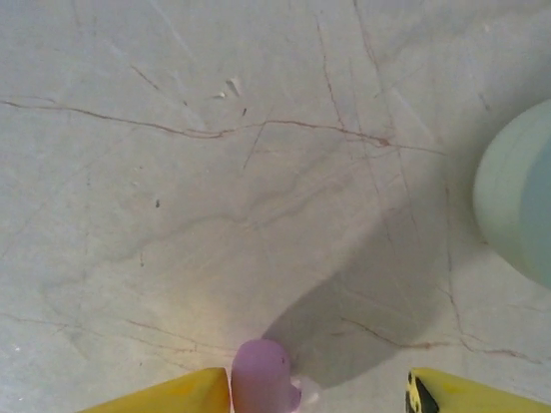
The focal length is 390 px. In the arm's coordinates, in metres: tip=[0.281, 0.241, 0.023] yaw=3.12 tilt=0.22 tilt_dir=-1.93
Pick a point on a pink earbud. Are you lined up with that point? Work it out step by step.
Pink earbud: at (264, 381)
Spot straight below the gripper: (313, 363)
Gap right in the picture ≈ -0.012 m
Gap up in the picture ≈ 0.003 m
Picture right, in the arm's axes = (cos(yaw), sin(yaw)) = (cos(3.12), sin(3.12)) = (-1.000, 0.022)
Picture up, in the arm's axes = (-sin(yaw), cos(yaw)) = (-0.022, -1.000)
Move = gap right × picture right + gap up × picture up = -0.012 × (-1.000, 0.022) + 0.003 × (-0.022, -1.000) = (0.012, -0.003) m
Goal = tip + move = (0.281, 0.241) + (0.012, -0.003) = (0.293, 0.238) m
Distance to move = √(0.012² + (-0.003)²) = 0.012 m
Lined up (within 0.02 m)? 0.012 < 0.02, so yes
